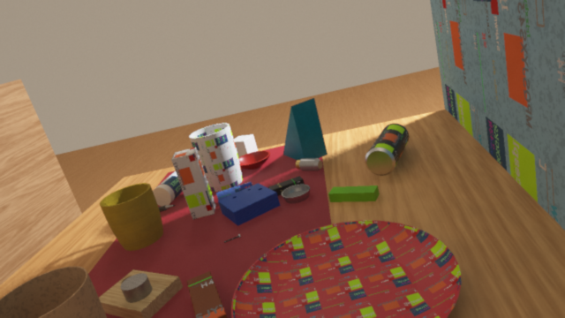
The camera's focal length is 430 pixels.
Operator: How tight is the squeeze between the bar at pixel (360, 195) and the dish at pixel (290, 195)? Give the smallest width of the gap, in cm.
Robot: ~4.3 centimeters
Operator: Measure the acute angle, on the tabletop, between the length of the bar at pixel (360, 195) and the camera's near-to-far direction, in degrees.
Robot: ~59°
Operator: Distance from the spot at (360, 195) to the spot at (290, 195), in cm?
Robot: ~13.8 centimeters
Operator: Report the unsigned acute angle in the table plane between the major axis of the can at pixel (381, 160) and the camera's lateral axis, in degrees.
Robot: ~64°
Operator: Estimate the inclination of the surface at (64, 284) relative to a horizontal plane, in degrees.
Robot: ~89°
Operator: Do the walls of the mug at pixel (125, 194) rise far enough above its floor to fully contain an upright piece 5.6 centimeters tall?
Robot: yes
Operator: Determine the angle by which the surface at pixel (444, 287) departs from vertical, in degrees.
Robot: ~67°
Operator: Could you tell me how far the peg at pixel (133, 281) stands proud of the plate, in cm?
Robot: ~2.0 centimeters
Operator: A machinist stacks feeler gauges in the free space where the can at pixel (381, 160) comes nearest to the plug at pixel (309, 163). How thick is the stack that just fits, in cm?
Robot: ~10.3 centimeters
